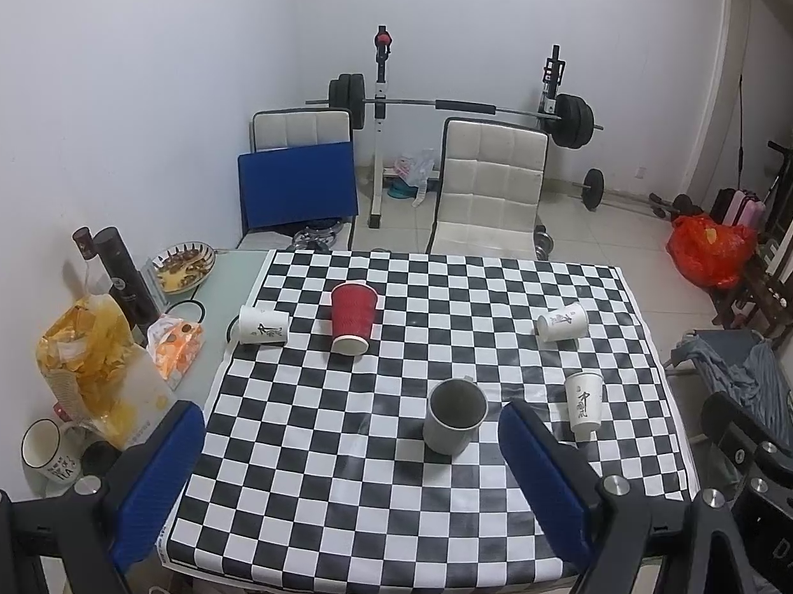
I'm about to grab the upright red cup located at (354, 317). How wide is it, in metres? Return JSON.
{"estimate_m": 0.079}

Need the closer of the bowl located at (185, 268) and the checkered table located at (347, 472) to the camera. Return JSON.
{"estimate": "checkered table"}

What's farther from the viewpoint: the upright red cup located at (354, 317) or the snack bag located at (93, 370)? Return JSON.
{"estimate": "upright red cup"}

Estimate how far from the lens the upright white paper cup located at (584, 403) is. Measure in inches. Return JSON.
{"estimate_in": 21.3}

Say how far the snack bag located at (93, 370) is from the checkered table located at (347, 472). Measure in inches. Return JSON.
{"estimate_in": 15.6}

